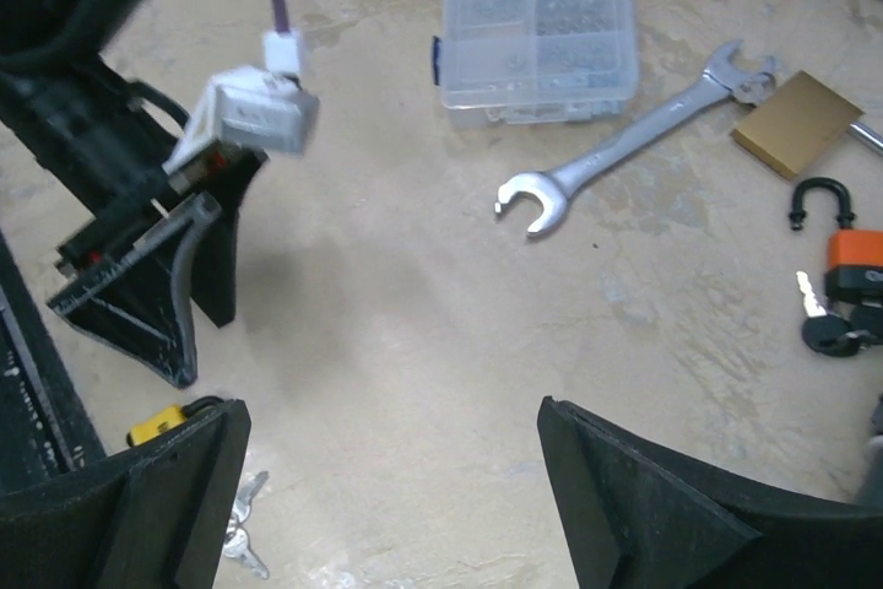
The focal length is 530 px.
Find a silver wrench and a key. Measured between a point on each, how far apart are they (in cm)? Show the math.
Silver wrench: at (552, 187), depth ≈ 37.9 cm
Key: at (825, 328), depth ≈ 32.2 cm
Gap in the image plane ≈ 18.1 cm
Depth gap = 37.9 − 32.2 = 5.7 cm
Distance = √(gap in the image plane² + depth gap²) = √(18.1² + 5.7²) = 19.0 cm
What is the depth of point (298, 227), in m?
0.414
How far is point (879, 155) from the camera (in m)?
0.355
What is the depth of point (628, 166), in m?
0.383
